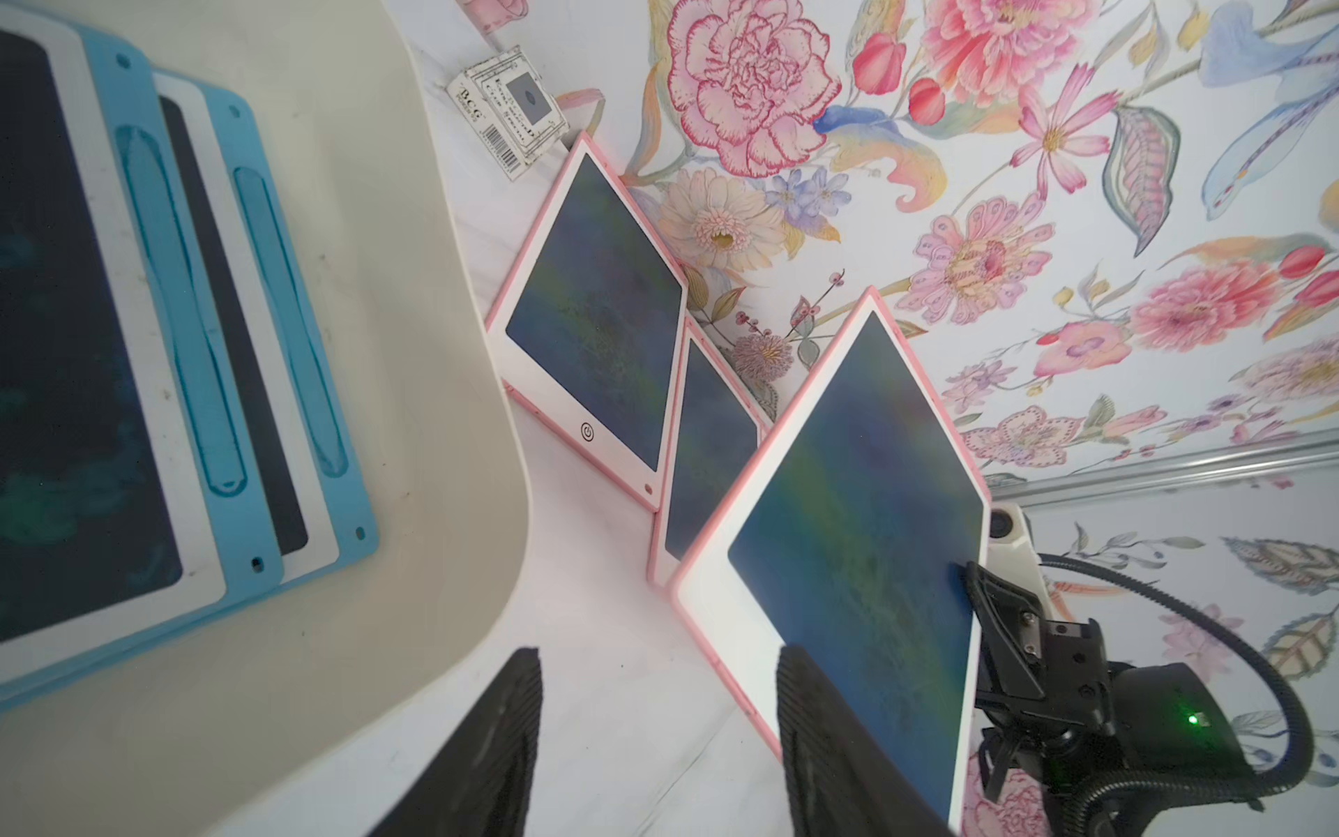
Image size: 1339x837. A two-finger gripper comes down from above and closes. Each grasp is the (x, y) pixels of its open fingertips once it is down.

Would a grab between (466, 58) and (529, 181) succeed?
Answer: Yes

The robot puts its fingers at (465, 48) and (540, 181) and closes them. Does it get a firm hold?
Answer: Yes

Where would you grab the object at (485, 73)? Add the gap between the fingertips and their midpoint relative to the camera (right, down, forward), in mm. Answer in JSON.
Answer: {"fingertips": [[471, 49], [551, 167]], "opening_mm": 85, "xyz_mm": [-112, -208, 350]}

